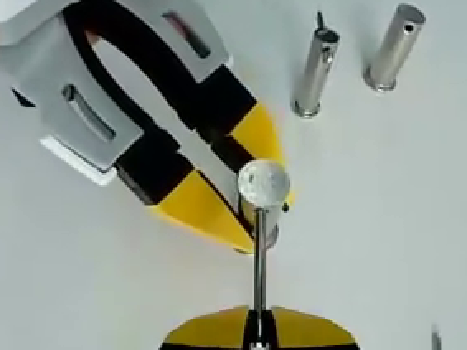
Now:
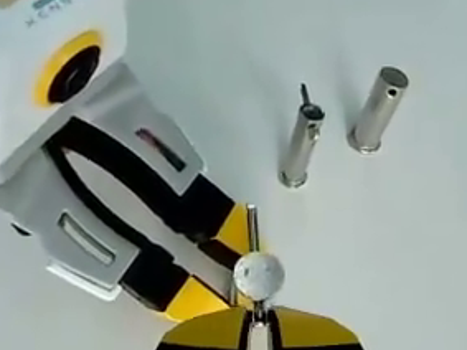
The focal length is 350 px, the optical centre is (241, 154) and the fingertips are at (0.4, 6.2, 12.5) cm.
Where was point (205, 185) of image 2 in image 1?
[227, 77]
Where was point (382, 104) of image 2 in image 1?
[398, 44]
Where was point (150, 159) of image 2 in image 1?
[173, 42]
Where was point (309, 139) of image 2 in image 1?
[323, 63]
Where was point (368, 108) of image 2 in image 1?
[384, 48]
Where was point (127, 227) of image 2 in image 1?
[135, 106]
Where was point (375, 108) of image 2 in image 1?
[391, 48]
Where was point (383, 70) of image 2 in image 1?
[400, 7]
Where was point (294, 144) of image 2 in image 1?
[308, 71]
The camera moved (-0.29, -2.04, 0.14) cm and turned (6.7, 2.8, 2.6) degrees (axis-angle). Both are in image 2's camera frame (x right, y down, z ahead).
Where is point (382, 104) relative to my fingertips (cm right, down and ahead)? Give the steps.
Same point in image 1: (398, 44)
Lens distortion: too large to triangulate
Estimated depth ~ 20.0 cm
Right of the camera ~ 8.6 cm
Down from the camera ~ -3.0 cm
From the fingertips = (right, down, depth) - fingertips = (8.6, -3.0, 20.0) - (0.4, 6.2, 12.5) = (8.2, -9.2, 7.5) cm
Is that point where the fingertips would close? no
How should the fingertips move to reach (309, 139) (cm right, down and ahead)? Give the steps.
Same point in image 1: (323, 63)
Lens distortion: too large to triangulate
Estimated depth ~ 17.7 cm
Right of the camera = (x - centre x) * depth / focal length = (309 - 241) * 17.7 / 350 = 3.4 cm
Down from the camera = (y - centre y) * depth / focal length = (139 - 154) * 17.7 / 350 = -0.8 cm
From the fingertips = (right, down, depth) - fingertips = (3.4, -0.8, 17.7) - (0.4, 6.2, 12.5) = (3.0, -7.0, 5.2) cm
Is that point where the fingertips would close? no
